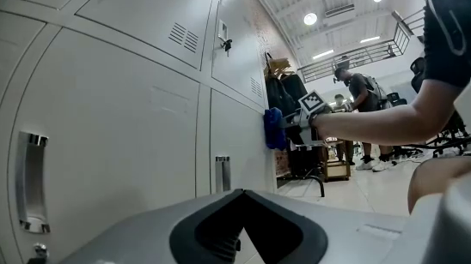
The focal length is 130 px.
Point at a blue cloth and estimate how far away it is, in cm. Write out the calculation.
Pixel: (275, 129)
Endpoints: (272, 108), (276, 148)
Apparent size = sqrt((276 - 272)^2 + (148 - 108)^2) = 40 px
True size ≈ 14.1 cm
Depth = focal length * true size / apparent size = 130 * 14.1 / 40 = 45.8 cm
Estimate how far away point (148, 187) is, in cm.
13.9
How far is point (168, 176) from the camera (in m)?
0.166
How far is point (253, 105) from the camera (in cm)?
41.6
